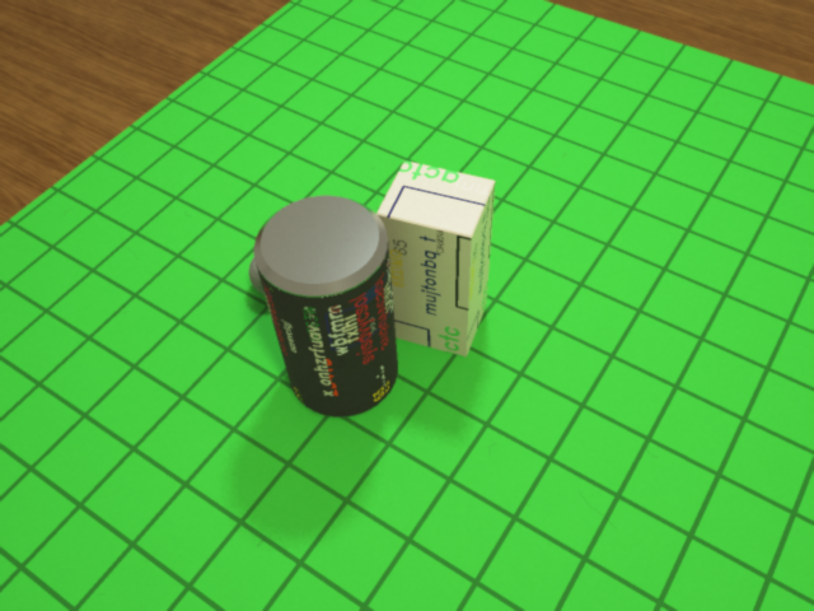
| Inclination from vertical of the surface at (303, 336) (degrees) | 0 degrees |
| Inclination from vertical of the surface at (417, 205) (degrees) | 90 degrees |
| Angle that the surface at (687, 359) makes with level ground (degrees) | 0 degrees |
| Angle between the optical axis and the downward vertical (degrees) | 38 degrees |
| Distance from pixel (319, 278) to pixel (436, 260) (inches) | 3 inches |
